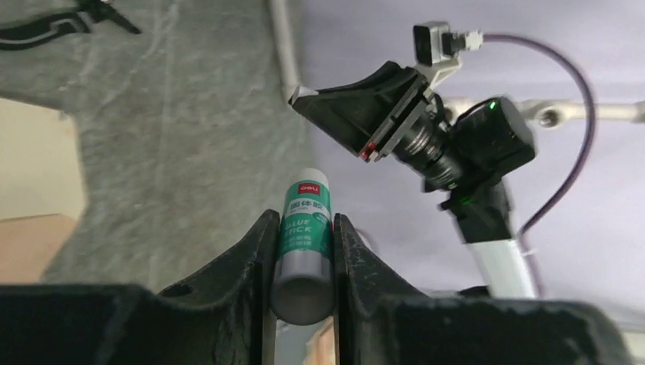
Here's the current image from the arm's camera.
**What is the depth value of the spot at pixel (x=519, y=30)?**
Roughly 70.0 cm from the viewpoint.

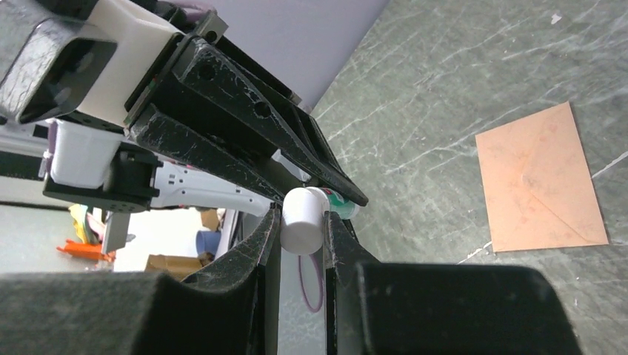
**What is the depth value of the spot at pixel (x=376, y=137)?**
Roughly 61.3 cm from the viewpoint.

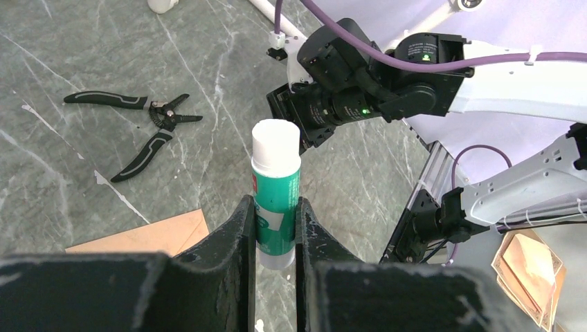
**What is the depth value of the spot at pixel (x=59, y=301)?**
Roughly 3.1 cm from the viewpoint.

